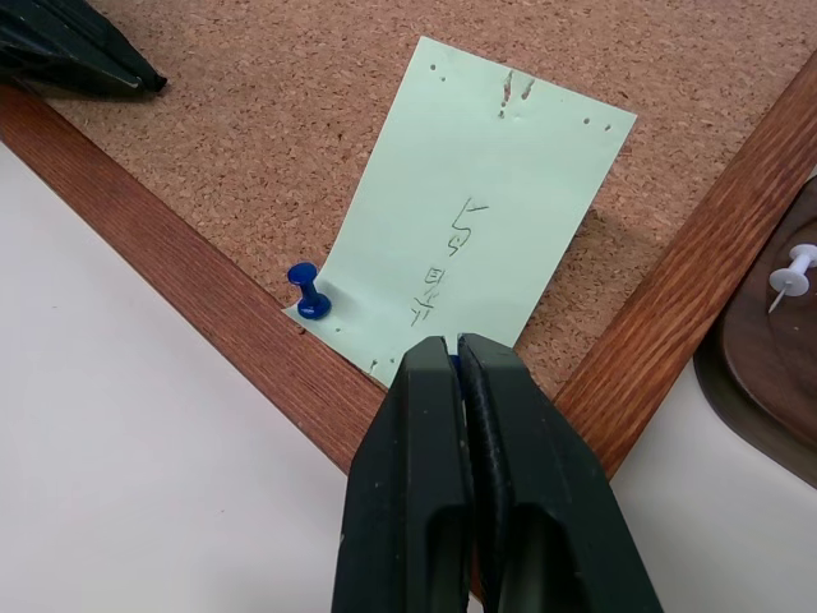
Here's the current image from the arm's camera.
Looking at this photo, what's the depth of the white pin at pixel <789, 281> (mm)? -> 119 millimeters
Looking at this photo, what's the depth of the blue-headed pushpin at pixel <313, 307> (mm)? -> 121 millimeters
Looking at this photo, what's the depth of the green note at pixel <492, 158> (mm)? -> 113 millimeters
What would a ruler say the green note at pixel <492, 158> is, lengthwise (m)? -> 0.075 meters
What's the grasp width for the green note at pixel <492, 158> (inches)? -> 2.0 inches
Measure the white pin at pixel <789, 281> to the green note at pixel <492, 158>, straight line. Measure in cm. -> 7.8 centimeters
